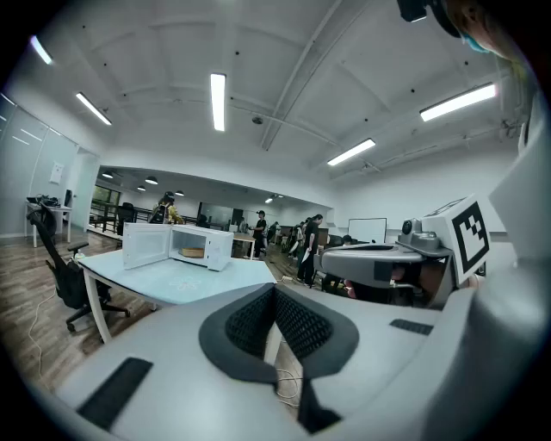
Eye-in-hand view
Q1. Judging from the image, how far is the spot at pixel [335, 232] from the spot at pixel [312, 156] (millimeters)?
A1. 2605 mm

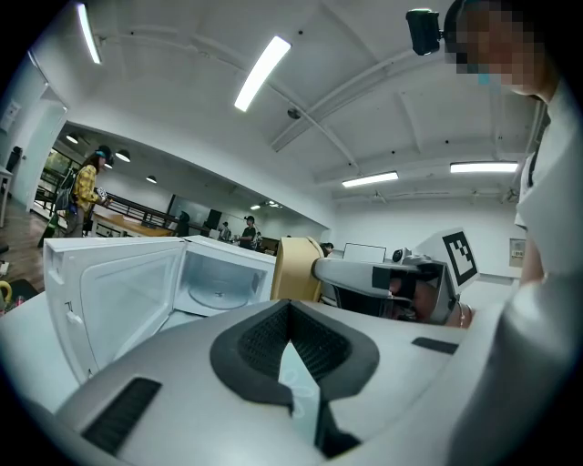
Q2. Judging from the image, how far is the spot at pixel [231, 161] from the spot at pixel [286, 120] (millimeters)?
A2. 1447 mm

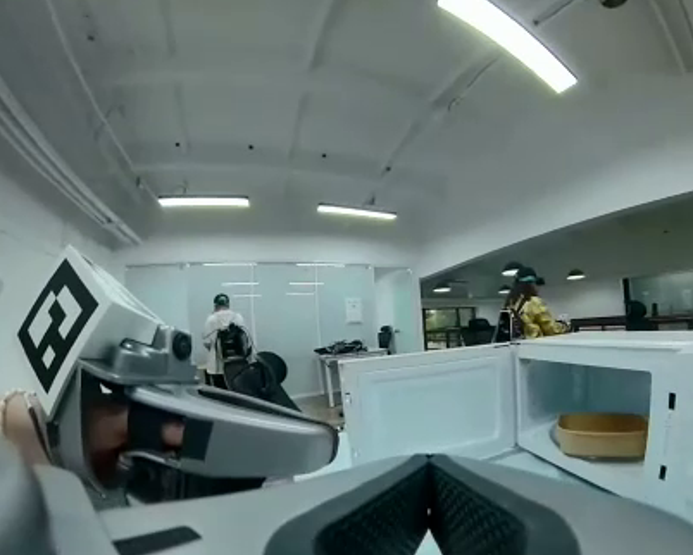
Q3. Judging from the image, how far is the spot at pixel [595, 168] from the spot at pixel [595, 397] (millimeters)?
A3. 2991 mm

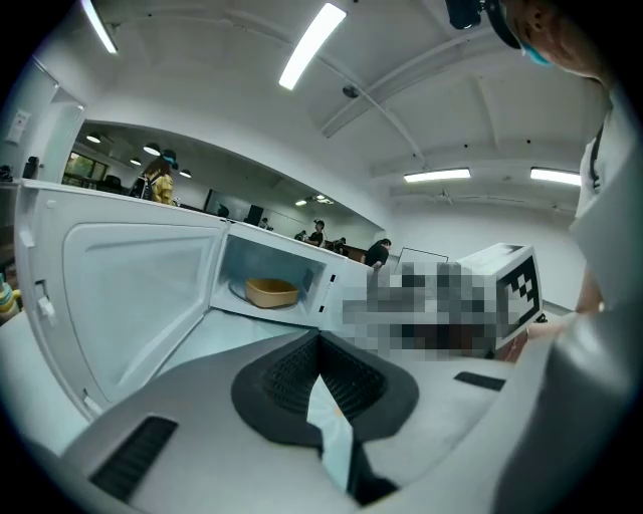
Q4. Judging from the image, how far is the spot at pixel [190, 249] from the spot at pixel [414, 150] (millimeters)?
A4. 3266 mm

